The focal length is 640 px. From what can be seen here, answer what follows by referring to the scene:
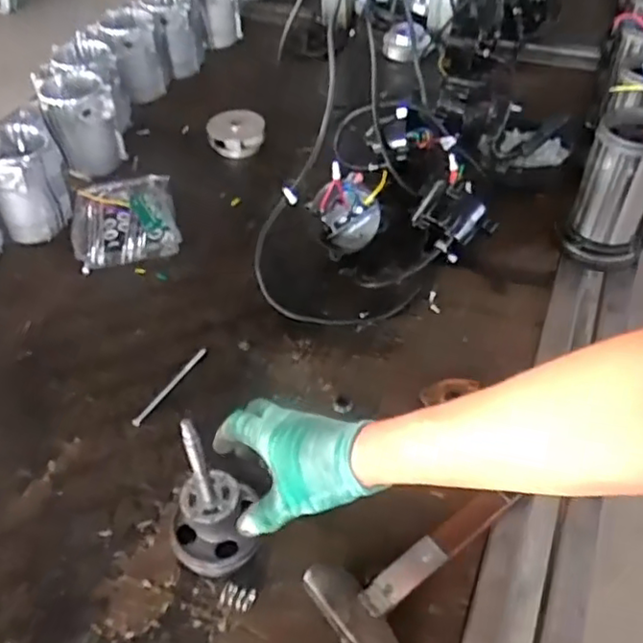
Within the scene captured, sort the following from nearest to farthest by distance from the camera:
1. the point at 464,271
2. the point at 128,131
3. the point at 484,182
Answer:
the point at 464,271 < the point at 484,182 < the point at 128,131

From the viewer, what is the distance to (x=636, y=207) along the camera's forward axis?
2.586ft

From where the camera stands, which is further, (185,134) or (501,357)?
(185,134)

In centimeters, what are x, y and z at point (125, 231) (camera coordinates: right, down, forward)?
(-28.7, -13.1, 93.5)

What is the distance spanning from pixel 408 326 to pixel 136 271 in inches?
15.11

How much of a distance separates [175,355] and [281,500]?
0.30 meters

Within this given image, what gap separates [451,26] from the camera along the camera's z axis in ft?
4.11

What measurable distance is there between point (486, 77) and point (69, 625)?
1.08 metres

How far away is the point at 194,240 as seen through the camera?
0.91m

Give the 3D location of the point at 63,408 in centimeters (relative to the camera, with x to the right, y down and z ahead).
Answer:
(-29.2, 9.8, 72.5)

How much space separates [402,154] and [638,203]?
0.34 m

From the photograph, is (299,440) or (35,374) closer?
(299,440)

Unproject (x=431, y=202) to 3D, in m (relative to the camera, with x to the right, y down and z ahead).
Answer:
(0.142, -0.155, 0.828)

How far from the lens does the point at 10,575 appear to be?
0.59 m

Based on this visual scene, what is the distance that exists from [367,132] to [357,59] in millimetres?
425

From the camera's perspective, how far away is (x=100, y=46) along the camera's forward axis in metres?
1.08

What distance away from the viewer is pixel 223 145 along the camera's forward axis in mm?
1057

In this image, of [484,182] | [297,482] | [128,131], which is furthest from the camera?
[128,131]

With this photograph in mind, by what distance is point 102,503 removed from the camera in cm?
64.2

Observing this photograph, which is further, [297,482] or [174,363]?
[174,363]

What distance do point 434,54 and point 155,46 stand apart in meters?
0.55

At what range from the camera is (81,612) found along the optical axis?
0.57 metres

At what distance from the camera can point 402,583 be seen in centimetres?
55.9
